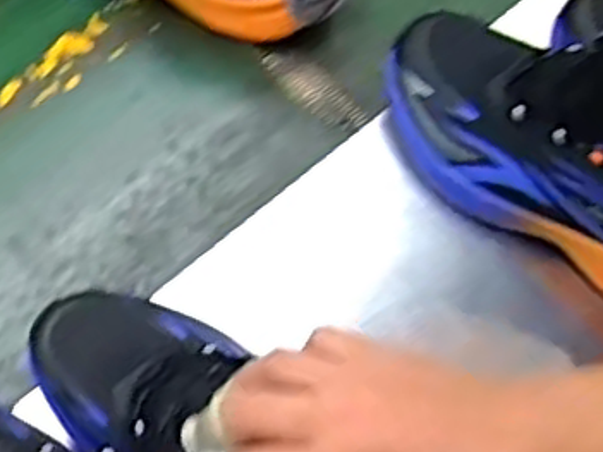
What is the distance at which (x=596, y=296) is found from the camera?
23.20 inches

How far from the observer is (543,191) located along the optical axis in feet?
1.83

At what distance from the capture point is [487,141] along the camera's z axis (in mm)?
568

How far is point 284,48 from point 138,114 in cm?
10.6

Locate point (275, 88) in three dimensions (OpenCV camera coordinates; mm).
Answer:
(-18, -90, 660)

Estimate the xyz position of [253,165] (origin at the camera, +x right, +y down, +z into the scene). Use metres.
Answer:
(-0.031, -0.038, 0.628)

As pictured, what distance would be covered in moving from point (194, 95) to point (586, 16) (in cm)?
24.7

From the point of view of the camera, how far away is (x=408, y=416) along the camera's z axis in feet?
1.22

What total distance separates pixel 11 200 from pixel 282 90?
19.0 cm

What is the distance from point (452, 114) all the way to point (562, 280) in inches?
4.64

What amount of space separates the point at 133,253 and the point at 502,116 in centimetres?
22.8

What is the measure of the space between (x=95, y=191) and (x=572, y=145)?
0.28 m

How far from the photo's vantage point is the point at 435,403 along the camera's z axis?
1.228ft

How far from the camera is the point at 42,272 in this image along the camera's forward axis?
1.933 feet

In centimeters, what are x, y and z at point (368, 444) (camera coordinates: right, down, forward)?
(2.4, 8.0, 36.5)

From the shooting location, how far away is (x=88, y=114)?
642mm

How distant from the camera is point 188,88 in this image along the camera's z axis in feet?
2.17

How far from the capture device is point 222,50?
67.4cm
